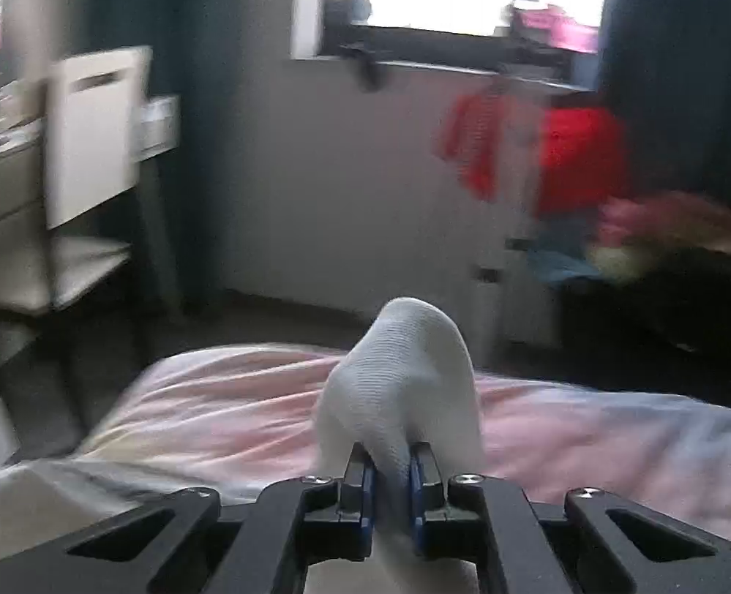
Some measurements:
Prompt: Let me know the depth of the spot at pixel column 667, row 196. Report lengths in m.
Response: 1.170 metres

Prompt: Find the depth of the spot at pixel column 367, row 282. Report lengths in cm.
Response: 171.5 centimetres

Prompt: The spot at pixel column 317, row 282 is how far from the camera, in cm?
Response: 176.8 centimetres

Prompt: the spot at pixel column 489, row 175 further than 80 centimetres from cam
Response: yes

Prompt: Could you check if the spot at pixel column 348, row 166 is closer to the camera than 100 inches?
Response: yes

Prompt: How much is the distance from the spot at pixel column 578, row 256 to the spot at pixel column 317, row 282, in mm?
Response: 843 millimetres

